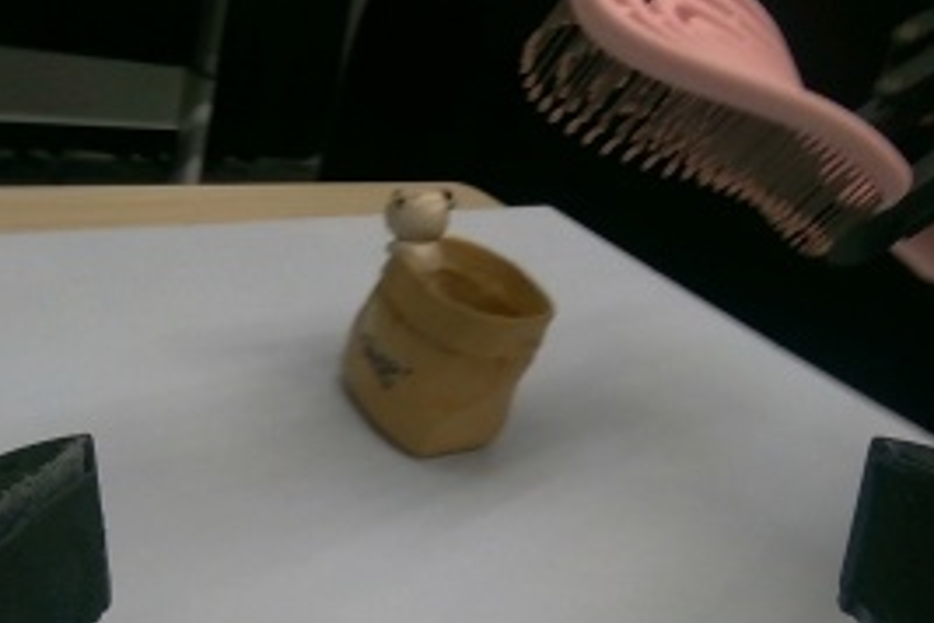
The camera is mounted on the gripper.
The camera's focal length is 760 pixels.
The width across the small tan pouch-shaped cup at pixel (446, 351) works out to 0.078 m.
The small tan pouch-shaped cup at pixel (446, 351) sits 0.312 m from the camera.
